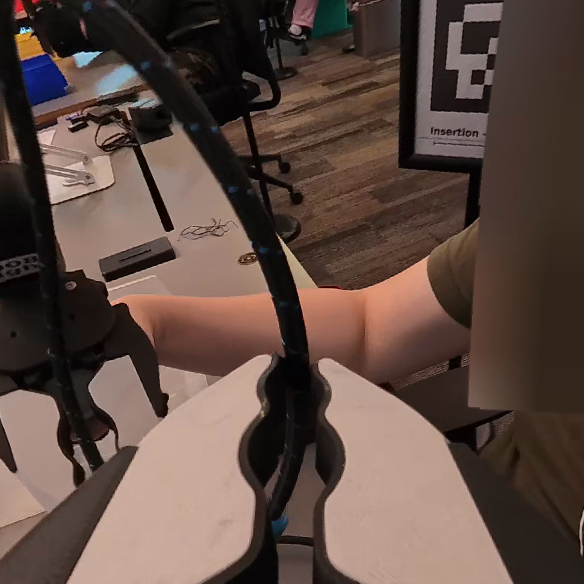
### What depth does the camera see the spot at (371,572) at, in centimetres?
Estimated at 6 centimetres.

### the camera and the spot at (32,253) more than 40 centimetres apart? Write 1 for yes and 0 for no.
0

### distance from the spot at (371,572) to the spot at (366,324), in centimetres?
Just about 40 centimetres.

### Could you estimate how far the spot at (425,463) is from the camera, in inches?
The camera is 3 inches from the spot at (425,463).

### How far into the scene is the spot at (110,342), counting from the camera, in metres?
The spot at (110,342) sits about 0.27 metres away.

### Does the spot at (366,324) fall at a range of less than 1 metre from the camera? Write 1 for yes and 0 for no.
1

